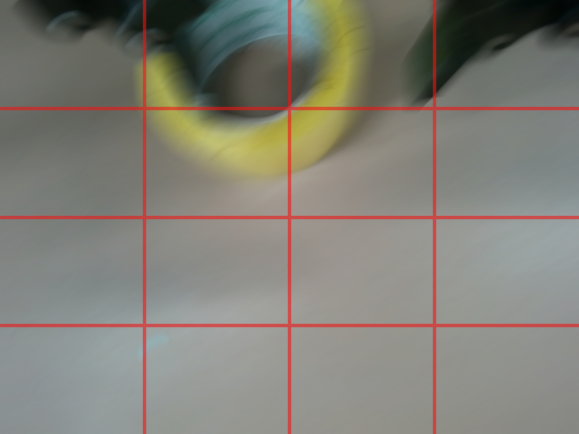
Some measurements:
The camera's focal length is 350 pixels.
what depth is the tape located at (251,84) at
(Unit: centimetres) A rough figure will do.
22
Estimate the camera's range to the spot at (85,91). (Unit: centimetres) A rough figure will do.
23
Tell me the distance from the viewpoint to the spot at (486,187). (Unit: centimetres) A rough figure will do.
19
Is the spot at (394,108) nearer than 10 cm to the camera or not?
No
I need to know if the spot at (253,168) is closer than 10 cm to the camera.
No
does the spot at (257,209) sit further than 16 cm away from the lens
Yes
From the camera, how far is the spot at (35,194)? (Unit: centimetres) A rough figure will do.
23
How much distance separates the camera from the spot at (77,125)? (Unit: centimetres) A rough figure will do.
23
